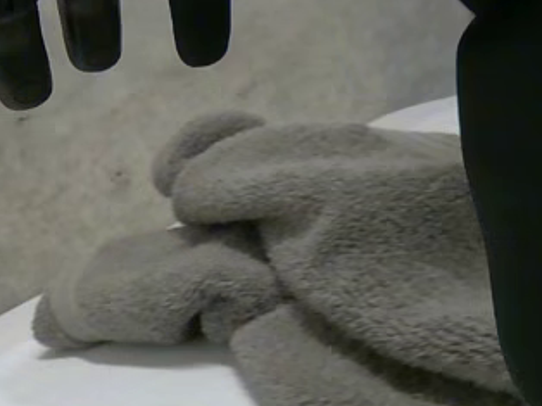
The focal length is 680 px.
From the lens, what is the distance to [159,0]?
78.9 centimetres

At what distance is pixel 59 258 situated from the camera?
696mm

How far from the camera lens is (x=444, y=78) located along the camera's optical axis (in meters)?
1.087

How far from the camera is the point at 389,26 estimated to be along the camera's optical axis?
3.329 ft

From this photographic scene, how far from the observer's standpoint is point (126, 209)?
0.747 metres

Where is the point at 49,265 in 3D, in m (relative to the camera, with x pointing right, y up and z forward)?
(-0.231, -0.064, 0.688)

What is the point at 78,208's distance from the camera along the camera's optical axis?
28.04 inches

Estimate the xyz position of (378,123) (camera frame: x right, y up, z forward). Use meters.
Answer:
(0.143, 0.103, 0.941)

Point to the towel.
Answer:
(359, 270)

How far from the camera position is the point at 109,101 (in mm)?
744

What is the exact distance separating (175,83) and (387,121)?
29.8 cm

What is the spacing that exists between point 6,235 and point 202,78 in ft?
0.978

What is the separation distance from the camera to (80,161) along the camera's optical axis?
71.8 centimetres
